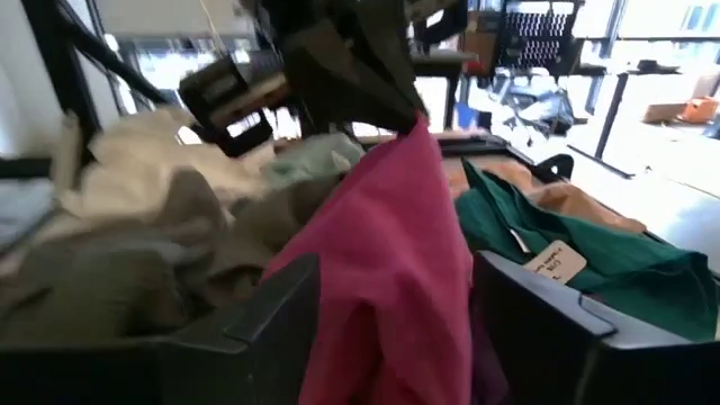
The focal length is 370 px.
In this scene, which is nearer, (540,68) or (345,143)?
(345,143)

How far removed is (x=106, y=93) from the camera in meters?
0.592

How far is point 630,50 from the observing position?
12.036 feet

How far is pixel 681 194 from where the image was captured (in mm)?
2632

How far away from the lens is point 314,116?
0.628ft

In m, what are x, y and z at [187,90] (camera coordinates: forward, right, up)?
(0.183, -0.090, 0.057)

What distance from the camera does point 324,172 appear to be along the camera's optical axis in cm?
53.7

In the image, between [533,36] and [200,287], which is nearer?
[200,287]

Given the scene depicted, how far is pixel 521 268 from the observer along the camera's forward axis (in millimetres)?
93

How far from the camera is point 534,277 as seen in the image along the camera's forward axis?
3.41 inches

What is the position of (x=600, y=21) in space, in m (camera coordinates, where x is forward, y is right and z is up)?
(3.576, 2.313, 1.798)

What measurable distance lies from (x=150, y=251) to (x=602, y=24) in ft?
14.895

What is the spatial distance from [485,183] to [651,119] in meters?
4.489

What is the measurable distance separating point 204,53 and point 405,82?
128.31 inches

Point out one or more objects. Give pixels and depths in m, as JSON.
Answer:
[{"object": "dark green towel", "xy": [595, 264], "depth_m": 0.307}, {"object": "tag", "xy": [554, 264], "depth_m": 0.305}]

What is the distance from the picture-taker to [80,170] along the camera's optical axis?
537 millimetres

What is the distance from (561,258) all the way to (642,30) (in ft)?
15.034

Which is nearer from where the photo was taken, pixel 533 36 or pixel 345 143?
pixel 345 143
